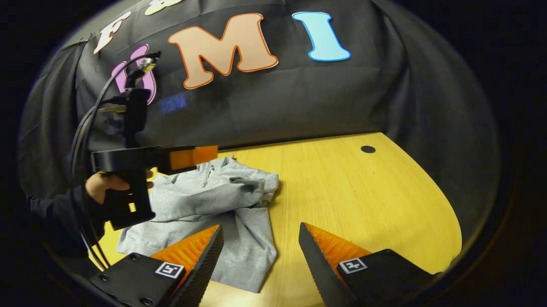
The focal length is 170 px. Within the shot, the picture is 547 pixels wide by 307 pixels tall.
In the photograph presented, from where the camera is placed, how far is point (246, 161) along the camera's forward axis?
58.0 cm

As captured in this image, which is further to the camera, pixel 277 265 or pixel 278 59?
pixel 278 59

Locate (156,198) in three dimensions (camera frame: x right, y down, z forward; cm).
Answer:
(-30.3, 13.4, 32.5)

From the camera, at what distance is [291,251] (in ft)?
0.802

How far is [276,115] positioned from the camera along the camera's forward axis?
0.604 m

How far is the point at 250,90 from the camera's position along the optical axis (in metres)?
0.556

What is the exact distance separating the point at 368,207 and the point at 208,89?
67.5cm

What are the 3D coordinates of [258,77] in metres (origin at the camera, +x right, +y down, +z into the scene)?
(-0.050, -0.320, 0.531)

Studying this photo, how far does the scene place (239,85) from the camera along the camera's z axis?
1.787 feet

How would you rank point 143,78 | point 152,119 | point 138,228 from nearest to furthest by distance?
point 138,228
point 143,78
point 152,119

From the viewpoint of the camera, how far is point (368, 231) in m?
0.246

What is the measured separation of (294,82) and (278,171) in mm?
367

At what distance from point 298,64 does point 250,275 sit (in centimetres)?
69.2

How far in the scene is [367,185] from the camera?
0.364 meters

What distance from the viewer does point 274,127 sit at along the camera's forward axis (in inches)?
24.82

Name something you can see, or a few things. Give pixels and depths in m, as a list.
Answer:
- soft grey zip-neck sweatshirt (217, 211): 0.321 m
- yellow wood-grain desk (367, 200): 0.319 m

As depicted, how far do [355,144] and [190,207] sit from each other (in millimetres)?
598

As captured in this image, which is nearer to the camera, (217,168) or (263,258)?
(263,258)
